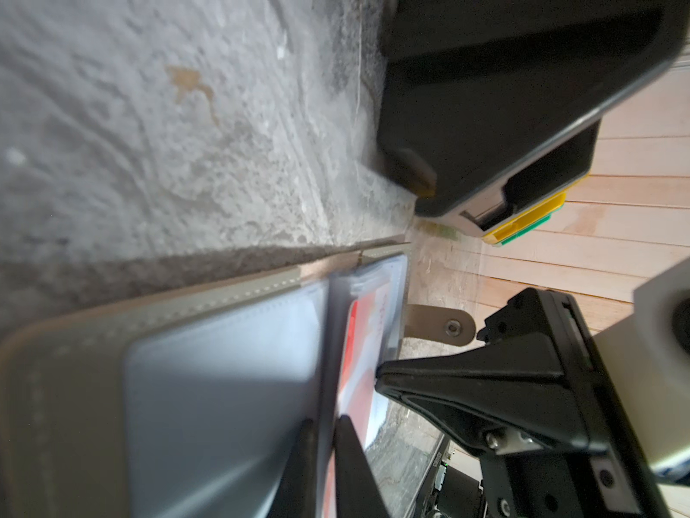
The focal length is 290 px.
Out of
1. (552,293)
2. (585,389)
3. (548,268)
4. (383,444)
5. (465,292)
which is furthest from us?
(548,268)

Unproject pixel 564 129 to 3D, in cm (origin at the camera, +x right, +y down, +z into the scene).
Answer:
(5.8, -3.2, 8.3)

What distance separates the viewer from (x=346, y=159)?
105 mm

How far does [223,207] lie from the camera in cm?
6.4

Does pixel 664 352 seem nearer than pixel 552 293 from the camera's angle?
Yes

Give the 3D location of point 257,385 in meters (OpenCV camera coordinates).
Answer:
(-0.022, 0.030, 0.071)

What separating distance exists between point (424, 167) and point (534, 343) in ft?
0.309

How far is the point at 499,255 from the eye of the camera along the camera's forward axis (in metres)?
0.747

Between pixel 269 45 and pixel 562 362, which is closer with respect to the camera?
pixel 269 45

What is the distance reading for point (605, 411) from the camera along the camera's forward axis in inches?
5.27

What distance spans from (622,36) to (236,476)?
0.461ft

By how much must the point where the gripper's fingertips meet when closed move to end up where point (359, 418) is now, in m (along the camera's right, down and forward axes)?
(0.013, 0.011, 0.032)

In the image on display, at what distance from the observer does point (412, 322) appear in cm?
18.8

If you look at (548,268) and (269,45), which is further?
(548,268)

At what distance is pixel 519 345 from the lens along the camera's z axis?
5.53 inches

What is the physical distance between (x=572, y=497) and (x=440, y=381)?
72mm

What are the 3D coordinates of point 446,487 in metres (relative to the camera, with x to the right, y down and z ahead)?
(0.154, 0.327, 0.446)

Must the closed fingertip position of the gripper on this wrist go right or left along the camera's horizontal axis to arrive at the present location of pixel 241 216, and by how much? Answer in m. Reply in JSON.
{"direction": "left", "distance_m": 0.018}

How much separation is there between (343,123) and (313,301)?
2.22 inches

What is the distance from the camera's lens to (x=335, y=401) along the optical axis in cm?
9.8

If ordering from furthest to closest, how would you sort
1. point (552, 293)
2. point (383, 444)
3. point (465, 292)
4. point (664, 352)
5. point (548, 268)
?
point (548, 268) → point (465, 292) → point (383, 444) → point (552, 293) → point (664, 352)

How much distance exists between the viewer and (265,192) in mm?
74

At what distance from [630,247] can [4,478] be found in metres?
0.883

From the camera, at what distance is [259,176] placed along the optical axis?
0.071 m

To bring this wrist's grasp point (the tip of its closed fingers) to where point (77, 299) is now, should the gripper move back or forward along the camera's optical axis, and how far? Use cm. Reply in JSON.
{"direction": "back", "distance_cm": 4.9}

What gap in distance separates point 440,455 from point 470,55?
546mm

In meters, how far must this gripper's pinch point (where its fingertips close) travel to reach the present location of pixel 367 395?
0.041
